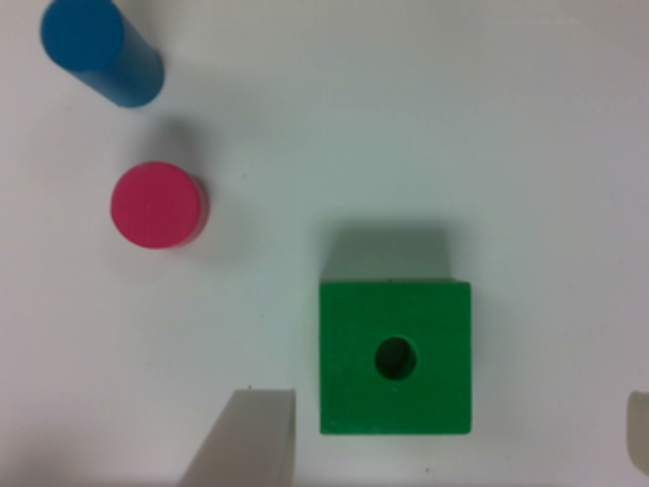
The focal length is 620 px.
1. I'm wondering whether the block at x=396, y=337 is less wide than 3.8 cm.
No.
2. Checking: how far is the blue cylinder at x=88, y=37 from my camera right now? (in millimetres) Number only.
213
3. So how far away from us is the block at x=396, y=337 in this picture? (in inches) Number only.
9.7
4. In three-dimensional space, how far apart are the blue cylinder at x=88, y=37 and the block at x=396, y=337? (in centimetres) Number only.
15.6
